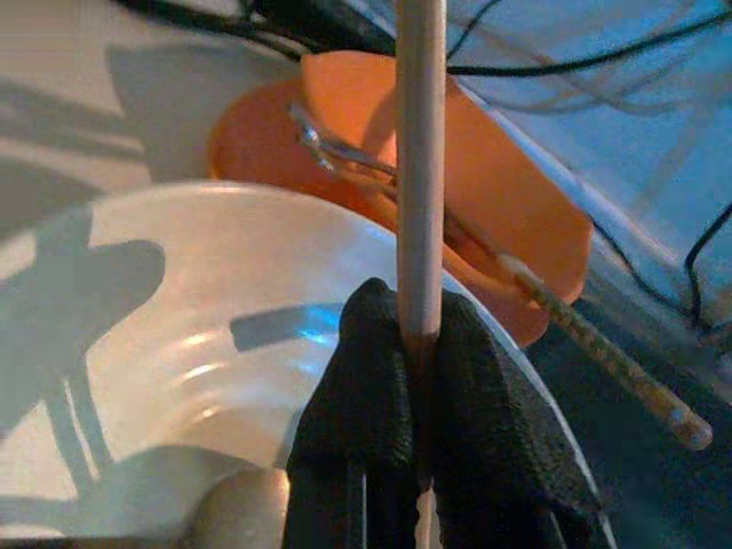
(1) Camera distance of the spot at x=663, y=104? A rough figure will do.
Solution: I'd say 37 centimeters.
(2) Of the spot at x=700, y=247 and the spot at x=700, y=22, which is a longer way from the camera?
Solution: My answer is the spot at x=700, y=247.
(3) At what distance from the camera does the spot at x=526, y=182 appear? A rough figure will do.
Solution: The camera is 32 centimeters from the spot at x=526, y=182.
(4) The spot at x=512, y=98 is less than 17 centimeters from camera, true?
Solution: No
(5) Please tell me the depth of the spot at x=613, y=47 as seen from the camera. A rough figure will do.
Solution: I'd estimate 35 centimeters.
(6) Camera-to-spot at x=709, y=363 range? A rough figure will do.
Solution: The depth is 44 centimeters.
